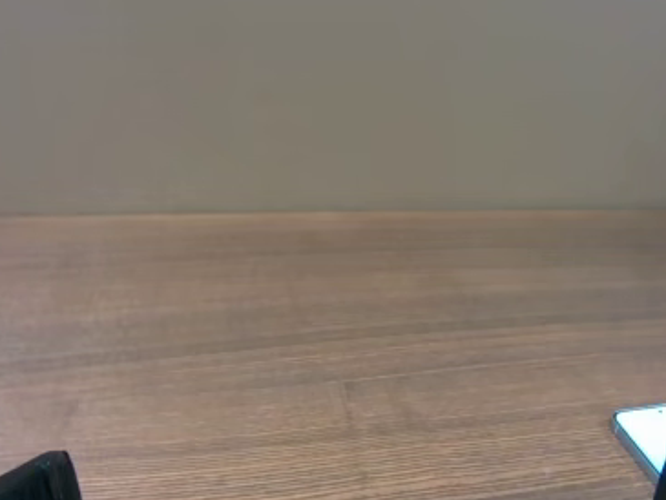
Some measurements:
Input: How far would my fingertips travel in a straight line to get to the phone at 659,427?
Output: 12.8 inches.
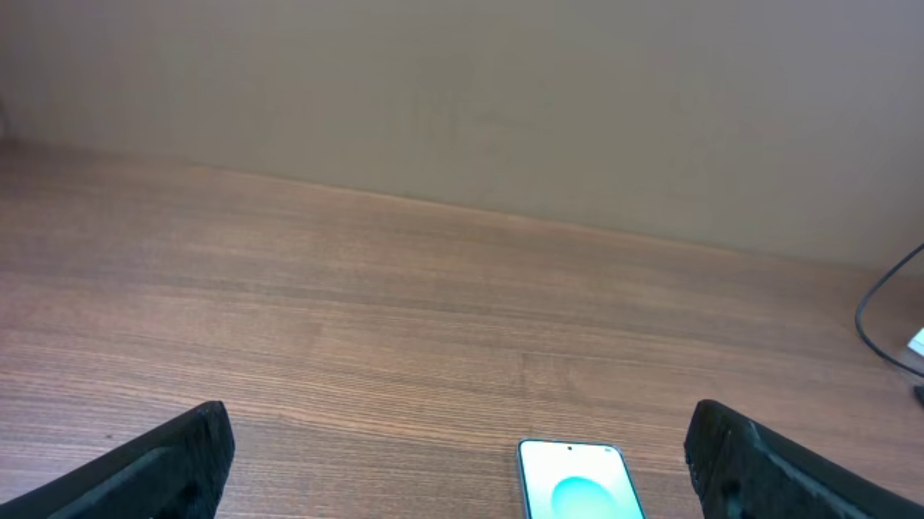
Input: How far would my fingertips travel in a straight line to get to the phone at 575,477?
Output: 8.7 inches.
